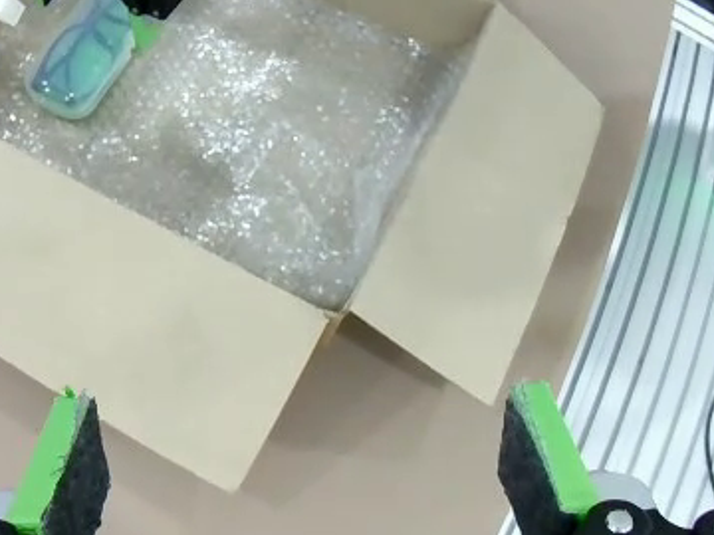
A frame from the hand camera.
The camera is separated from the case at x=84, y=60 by 49.9 centimeters.
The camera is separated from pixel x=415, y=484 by 47.6 centimeters.
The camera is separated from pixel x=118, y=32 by 50.8 centimeters.
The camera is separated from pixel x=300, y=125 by 53.0 centimeters.
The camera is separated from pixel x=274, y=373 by 40.4 centimeters.
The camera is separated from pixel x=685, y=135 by 77.9 centimeters.
